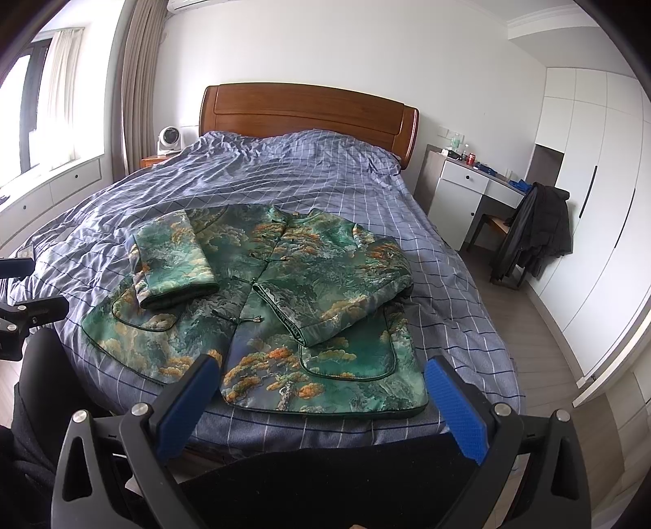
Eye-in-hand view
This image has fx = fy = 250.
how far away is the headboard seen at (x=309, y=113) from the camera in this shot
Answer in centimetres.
166.1 cm.
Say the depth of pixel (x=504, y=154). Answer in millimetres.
1712 mm.
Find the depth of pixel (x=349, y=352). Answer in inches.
13.5 in.
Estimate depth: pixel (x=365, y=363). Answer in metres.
0.331 m.
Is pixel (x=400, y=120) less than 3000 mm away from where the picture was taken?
Yes.
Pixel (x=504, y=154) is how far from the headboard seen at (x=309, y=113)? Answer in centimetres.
188.8 cm.
